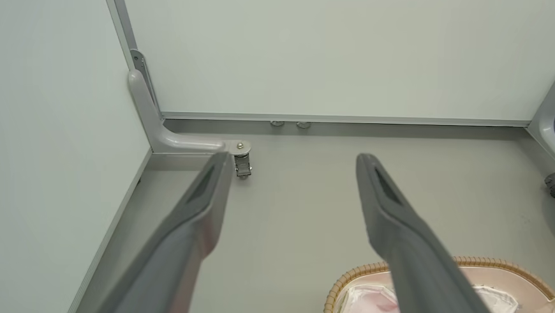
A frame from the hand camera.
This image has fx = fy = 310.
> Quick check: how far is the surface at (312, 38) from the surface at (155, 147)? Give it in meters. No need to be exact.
0.39 meters
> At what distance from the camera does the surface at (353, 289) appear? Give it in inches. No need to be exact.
16 inches
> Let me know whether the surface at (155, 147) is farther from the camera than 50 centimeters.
Yep
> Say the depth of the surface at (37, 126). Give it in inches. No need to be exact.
14 inches
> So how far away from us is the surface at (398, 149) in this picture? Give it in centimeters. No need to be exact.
79 centimeters
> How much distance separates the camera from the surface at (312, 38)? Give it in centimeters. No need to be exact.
63 centimeters
